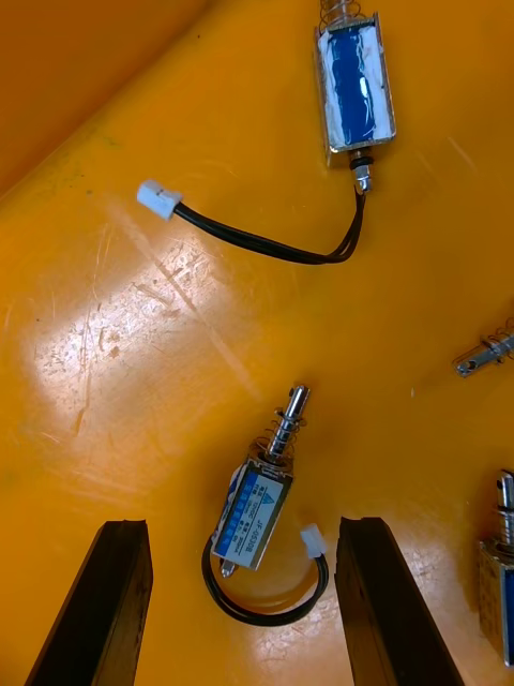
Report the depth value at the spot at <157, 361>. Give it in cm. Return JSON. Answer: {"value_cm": 12.7}
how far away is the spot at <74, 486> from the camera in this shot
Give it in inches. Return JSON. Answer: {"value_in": 5.3}
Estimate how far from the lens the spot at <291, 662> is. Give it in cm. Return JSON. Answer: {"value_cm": 13.6}
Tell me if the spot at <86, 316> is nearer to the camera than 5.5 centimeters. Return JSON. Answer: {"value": false}
